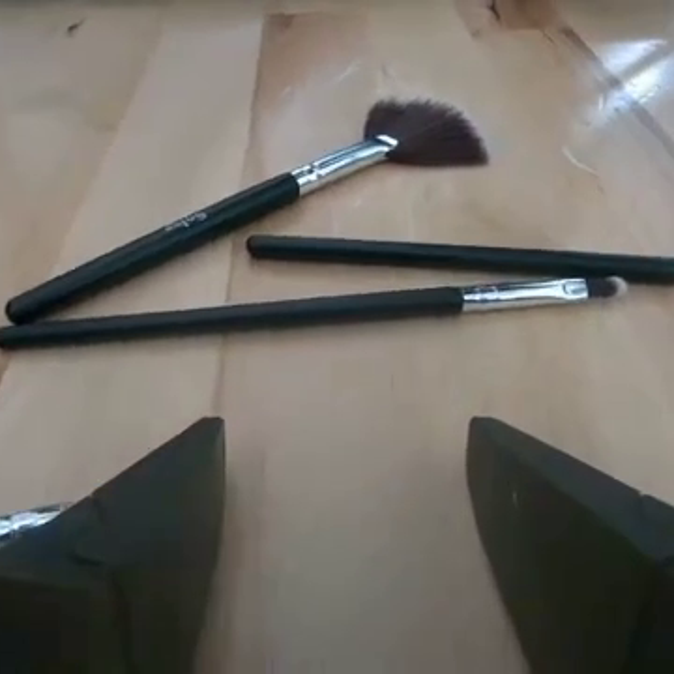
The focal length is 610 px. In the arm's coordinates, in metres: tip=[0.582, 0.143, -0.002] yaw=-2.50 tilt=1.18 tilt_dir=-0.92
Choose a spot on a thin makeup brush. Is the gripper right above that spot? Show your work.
Thin makeup brush: pixel (418, 133)
Where the gripper would land: (353, 463)
Gap right in the image ≈ 0.030 m
Gap up in the image ≈ 0.126 m
Image right, in the arm's axes = (cos(yaw), sin(yaw)) = (cos(-2.50), sin(-2.50)) = (-0.801, -0.598)
Image up, in the arm's axes = (-sin(yaw), cos(yaw)) = (0.598, -0.801)
Move = gap right × image right + gap up × image up = 0.030 × (-0.801, -0.598) + 0.126 × (0.598, -0.801) = (0.051, -0.119) m
Target = tip + move = (0.582, 0.143) + (0.051, -0.119) = (0.633, 0.024) m
Distance to move = √(0.051² + (-0.119)²) = 0.129 m
Lined up (within 0.02 m)? 0.129 ≥ 0.02, so no
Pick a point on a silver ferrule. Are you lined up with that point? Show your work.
Silver ferrule: pixel (339, 165)
Where the gripper would land: (353, 463)
Gap right in the image ≈ 0.002 m
Gap up in the image ≈ 0.102 m
Image right, in the arm's axes = (cos(yaw), sin(yaw)) = (cos(-2.50), sin(-2.50)) = (-0.801, -0.598)
Image up, in the arm's axes = (-sin(yaw), cos(yaw)) = (0.598, -0.801)
Move = gap right × image right + gap up × image up = 0.002 × (-0.801, -0.598) + 0.102 × (0.598, -0.801) = (0.059, -0.083) m
Target = tip + move = (0.582, 0.143) + (0.059, -0.083) = (0.641, 0.060) m
Distance to move = √(0.059² + (-0.083)²) = 0.102 m
Lined up (within 0.02 m)? 0.102 ≥ 0.02, so no
